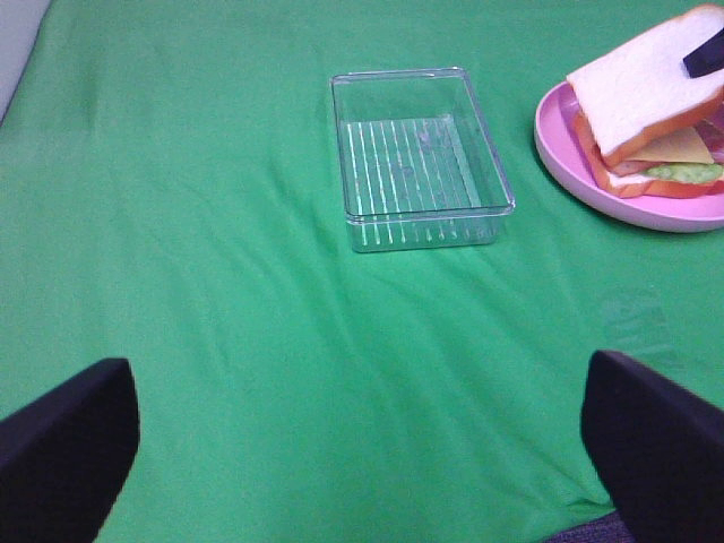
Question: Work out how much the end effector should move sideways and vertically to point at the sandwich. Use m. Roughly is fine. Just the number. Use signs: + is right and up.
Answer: (0.24, 0.00)

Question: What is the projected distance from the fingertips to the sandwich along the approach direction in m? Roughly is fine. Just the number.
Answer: 0.36

